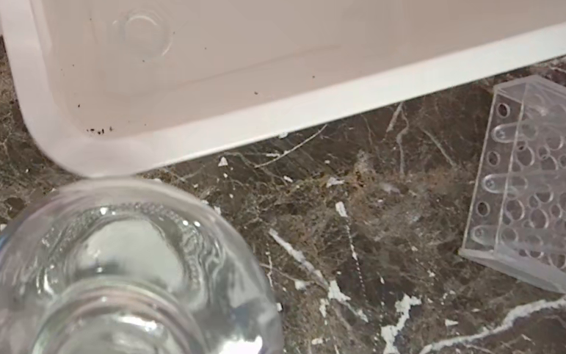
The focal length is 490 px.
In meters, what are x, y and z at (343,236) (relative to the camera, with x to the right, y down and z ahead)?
(0.038, 0.040, 0.416)

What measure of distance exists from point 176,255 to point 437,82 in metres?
0.162

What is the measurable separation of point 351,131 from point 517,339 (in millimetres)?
189

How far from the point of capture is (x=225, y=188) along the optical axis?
0.379 meters

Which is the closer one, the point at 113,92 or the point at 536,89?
the point at 113,92

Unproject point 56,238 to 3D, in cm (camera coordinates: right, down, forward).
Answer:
(-5.1, 1.4, 10.5)

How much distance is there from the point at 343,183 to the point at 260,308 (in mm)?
304

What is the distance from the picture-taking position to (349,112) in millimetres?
223

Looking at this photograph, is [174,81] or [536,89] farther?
[536,89]

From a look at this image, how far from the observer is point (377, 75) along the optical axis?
0.752 feet

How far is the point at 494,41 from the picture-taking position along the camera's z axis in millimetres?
251

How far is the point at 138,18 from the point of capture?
35.1 cm

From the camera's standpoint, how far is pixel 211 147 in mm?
196

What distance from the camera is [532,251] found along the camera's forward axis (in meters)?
0.435

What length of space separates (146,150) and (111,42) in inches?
7.63

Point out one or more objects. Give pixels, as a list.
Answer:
- clear flask (123, 271)

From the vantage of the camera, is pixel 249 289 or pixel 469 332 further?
pixel 469 332

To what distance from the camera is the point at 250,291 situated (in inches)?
4.67
